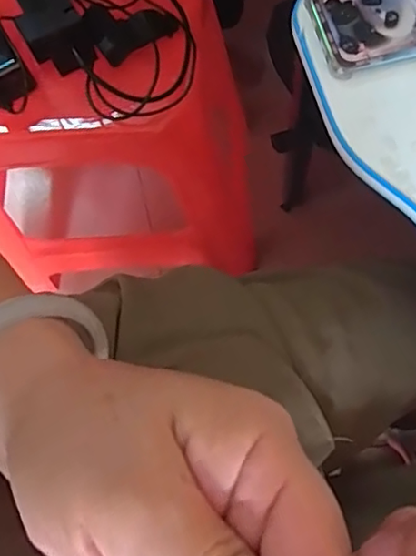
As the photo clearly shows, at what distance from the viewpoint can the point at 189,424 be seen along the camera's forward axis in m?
0.17

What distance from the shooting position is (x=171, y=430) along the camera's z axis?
0.545ft

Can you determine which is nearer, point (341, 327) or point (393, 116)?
point (393, 116)

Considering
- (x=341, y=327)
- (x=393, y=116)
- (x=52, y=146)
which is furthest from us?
(x=52, y=146)

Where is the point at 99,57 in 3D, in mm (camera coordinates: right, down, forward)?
(-117, -241, 610)

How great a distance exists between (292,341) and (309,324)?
2.3 cm

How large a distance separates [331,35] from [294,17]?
3.7 centimetres

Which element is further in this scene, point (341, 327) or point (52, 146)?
point (52, 146)

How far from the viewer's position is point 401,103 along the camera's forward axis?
37.1cm

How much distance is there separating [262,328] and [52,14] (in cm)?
38.7

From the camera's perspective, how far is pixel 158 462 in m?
0.16

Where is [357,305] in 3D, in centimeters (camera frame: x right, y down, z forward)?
(12.4, 2.0, 47.3)

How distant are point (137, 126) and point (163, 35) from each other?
112 millimetres

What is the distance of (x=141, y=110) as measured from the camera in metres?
0.58

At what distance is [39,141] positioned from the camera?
0.62 m

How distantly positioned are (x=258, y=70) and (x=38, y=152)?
0.62 meters

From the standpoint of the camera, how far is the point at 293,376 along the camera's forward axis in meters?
0.42

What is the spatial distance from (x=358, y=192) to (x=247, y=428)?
884 mm

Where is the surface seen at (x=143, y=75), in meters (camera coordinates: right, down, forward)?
(-0.070, -0.227, 0.622)

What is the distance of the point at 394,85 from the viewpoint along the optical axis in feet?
1.23

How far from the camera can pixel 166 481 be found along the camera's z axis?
15.9 centimetres

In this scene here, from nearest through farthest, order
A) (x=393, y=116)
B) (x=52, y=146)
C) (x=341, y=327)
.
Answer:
(x=393, y=116), (x=341, y=327), (x=52, y=146)
